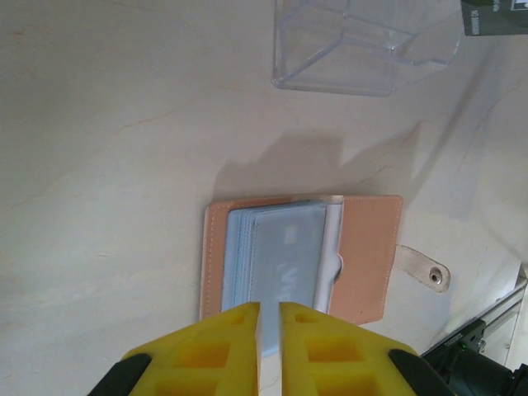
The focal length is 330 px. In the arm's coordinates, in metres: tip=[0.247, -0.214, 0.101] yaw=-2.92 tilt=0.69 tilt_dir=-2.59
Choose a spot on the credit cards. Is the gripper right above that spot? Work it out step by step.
Credit cards: pixel (285, 260)
Where the gripper would land: (162, 237)
Gap right in the image ≈ 0.067 m
Gap up in the image ≈ -0.026 m
Image right, in the arm's axes = (cos(yaw), sin(yaw)) = (cos(-2.92), sin(-2.92)) = (-0.976, -0.220)
Image up, in the arm's axes = (-sin(yaw), cos(yaw)) = (0.220, -0.976)
Move = gap right × image right + gap up × image up = 0.067 × (-0.976, -0.220) + (-0.026) × (0.220, -0.976) = (-0.071, 0.011) m
Target = tip + move = (0.247, -0.214) + (-0.071, 0.011) = (0.176, -0.203) m
Length of the move = √((-0.071)² + 0.011²) = 0.072 m
Lined up (within 0.02 m)? 0.072 ≥ 0.02, so no
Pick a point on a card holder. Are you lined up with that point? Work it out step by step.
Card holder: pixel (371, 256)
Where the gripper would land: (162, 237)
Gap right in the image ≈ 0.150 m
Gap up in the image ≈ -0.046 m
Image right, in the arm's axes = (cos(yaw), sin(yaw)) = (cos(-2.92), sin(-2.92)) = (-0.976, -0.220)
Image up, in the arm's axes = (-sin(yaw), cos(yaw)) = (0.220, -0.976)
Move = gap right × image right + gap up × image up = 0.150 × (-0.976, -0.220) + (-0.046) × (0.220, -0.976) = (-0.157, 0.012) m
Target = tip + move = (0.247, -0.214) + (-0.157, 0.012) = (0.090, -0.202) m
Length of the move = √((-0.157)² + 0.012²) = 0.157 m
Lined up (within 0.02 m)? 0.157 ≥ 0.02, so no
